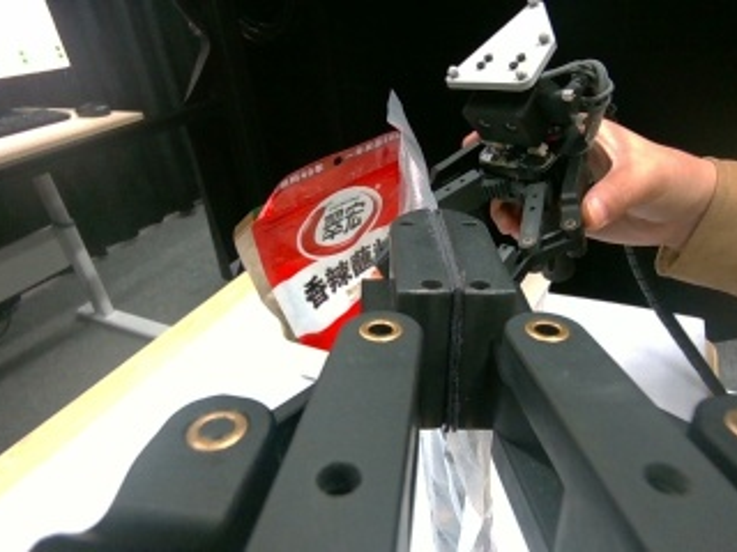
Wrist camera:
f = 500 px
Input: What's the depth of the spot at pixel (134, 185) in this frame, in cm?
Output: The camera is separated from the spot at pixel (134, 185) by 243.6 centimeters.
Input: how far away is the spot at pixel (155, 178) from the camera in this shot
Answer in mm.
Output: From the lens, the spot at pixel (155, 178) is about 2522 millimeters away.
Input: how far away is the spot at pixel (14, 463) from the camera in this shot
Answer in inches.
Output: In camera coordinates, the spot at pixel (14, 463) has a depth of 17.9 inches.
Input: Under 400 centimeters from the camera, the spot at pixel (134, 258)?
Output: Yes.
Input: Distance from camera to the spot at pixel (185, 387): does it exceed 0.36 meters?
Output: Yes.
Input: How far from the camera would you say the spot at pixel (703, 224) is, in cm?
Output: The distance between the lens and the spot at pixel (703, 224) is 28.5 centimeters.
